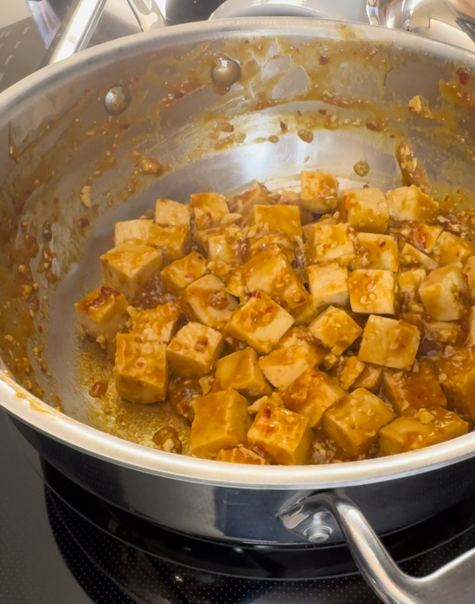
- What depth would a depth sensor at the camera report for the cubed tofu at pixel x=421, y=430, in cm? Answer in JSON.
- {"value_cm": 28}
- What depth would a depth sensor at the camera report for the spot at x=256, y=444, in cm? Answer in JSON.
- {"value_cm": 29}
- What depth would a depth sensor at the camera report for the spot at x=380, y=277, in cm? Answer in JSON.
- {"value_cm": 34}
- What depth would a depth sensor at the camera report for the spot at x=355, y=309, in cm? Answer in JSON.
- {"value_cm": 34}
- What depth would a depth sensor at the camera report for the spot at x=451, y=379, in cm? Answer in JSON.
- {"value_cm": 31}
